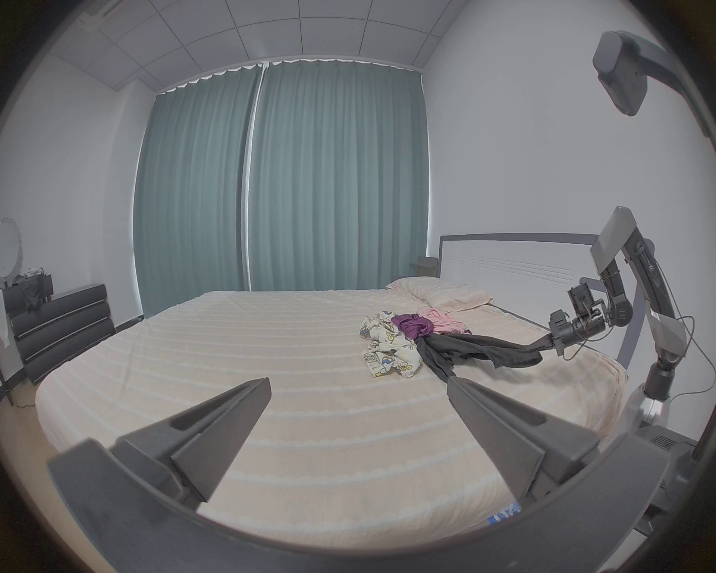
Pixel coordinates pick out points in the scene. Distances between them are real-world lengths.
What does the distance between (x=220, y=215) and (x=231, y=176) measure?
0.389 m

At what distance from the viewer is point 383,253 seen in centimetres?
189.1

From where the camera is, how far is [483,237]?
42.56 inches

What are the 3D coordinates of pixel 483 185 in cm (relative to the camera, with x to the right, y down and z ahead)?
(84.1, -66.9, 105.3)

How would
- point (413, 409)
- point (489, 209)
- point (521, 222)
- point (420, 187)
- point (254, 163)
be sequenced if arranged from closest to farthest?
point (413, 409) < point (521, 222) < point (489, 209) < point (254, 163) < point (420, 187)

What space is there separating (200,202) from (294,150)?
1.066 metres

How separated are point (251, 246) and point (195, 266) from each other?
2.219 ft

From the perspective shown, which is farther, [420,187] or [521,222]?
[420,187]

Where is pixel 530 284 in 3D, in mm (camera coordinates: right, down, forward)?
(854, -6, 755)

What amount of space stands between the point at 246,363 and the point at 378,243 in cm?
156.4

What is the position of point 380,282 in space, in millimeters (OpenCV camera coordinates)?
(238, -32, 1953)

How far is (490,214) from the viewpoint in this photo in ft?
3.365

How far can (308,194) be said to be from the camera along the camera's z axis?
1.651 metres

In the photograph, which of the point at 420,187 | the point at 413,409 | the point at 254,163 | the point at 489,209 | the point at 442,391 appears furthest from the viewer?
the point at 420,187

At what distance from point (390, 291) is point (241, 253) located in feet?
4.643

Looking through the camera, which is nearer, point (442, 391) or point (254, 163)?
point (442, 391)

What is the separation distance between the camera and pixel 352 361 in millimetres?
571

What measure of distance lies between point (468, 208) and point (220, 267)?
2233mm

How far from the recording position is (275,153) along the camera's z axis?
1.522 meters

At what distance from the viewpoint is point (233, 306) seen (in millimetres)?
1058

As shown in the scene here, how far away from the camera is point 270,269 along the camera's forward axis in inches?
68.47

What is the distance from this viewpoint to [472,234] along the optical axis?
47.55 inches
